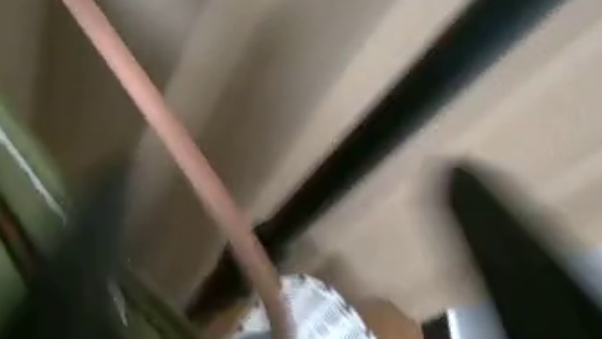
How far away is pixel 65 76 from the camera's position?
0.592 meters

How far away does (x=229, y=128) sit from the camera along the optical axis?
0.688 meters

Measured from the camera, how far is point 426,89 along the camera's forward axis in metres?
0.204

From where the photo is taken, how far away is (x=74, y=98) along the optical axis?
622 mm

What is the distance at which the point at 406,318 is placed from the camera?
49.43 inches

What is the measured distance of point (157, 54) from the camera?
57.5cm

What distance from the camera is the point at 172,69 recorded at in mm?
595

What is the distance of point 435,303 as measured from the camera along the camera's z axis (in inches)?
49.28
